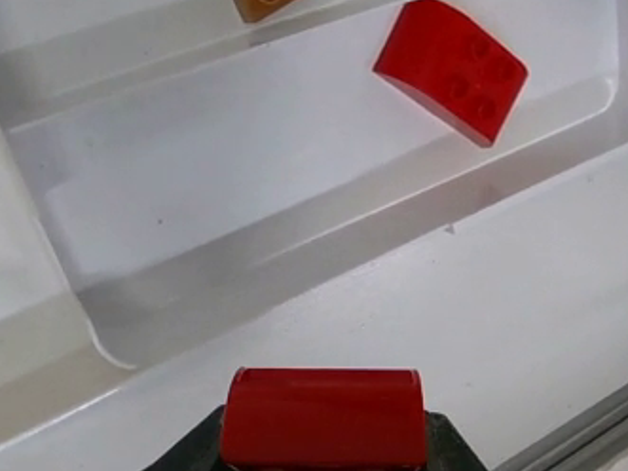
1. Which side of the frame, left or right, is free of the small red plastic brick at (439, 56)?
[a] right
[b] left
[b] left
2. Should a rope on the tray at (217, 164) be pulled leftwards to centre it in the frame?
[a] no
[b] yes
[a] no
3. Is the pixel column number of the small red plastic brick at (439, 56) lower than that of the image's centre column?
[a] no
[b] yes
[a] no
